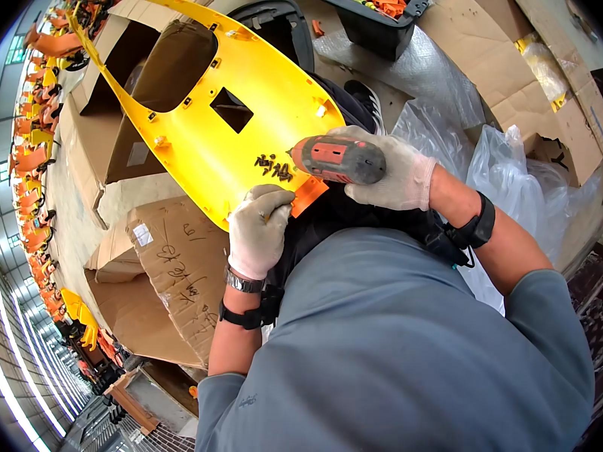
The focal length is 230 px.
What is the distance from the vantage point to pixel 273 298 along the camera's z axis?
13.89 inches

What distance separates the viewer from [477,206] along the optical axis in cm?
20.6

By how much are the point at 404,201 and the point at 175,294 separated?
593 mm

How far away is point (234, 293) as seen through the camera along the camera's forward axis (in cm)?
30.3

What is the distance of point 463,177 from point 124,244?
1145mm

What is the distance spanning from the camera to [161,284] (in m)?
0.52

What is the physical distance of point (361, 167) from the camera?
20.5cm

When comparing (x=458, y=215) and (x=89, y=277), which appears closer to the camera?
(x=458, y=215)

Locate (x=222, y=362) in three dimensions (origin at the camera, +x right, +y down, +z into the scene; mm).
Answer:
(-127, 218, 309)

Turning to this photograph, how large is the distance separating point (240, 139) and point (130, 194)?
1288 millimetres

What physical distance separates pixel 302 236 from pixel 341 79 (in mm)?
626

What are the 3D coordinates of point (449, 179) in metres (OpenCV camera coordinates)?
(0.165, -0.053, 0.217)

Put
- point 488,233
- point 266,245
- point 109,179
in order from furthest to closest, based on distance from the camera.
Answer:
point 109,179 → point 266,245 → point 488,233

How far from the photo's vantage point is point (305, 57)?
17.60 inches

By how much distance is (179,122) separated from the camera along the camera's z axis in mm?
390

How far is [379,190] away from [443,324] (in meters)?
0.16

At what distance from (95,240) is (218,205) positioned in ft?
7.38

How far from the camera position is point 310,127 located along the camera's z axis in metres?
0.33

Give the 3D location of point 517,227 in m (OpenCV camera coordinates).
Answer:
(0.271, 0.000, 0.194)

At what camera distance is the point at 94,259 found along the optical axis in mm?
825

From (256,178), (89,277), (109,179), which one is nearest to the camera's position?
(256,178)

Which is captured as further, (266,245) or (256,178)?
(256,178)

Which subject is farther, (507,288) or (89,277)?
(89,277)
